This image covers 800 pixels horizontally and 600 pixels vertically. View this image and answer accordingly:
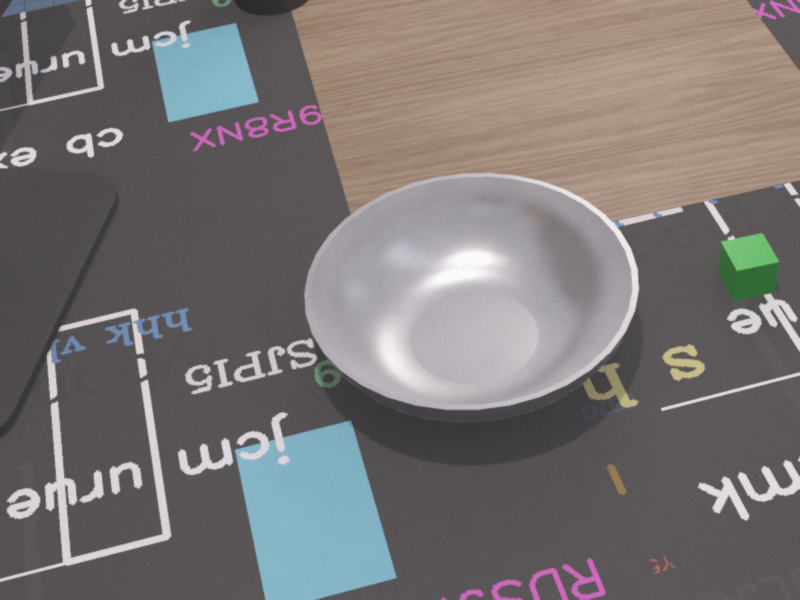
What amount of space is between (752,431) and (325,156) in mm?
329

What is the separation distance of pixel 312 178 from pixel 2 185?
19.7 centimetres

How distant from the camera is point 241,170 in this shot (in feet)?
2.773

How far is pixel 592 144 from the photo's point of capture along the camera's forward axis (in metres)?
0.830

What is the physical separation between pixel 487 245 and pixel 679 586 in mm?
234

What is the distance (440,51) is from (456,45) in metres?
0.013

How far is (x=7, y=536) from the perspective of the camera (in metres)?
0.661

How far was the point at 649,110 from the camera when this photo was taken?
84.8 centimetres

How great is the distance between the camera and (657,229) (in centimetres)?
77.1

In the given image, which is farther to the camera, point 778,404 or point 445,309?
point 445,309

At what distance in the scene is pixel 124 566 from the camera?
64.2 centimetres

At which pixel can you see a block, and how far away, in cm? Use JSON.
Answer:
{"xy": [748, 267], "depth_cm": 71.0}

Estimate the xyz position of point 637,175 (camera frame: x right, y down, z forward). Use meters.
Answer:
(0.144, -0.075, 0.806)

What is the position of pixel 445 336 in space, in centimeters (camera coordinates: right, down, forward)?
(2.5, 2.0, 72.2)

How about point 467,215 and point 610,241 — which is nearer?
point 610,241

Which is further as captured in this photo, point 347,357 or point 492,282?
point 492,282

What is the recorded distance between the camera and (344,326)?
714 millimetres

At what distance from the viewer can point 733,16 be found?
2.990ft
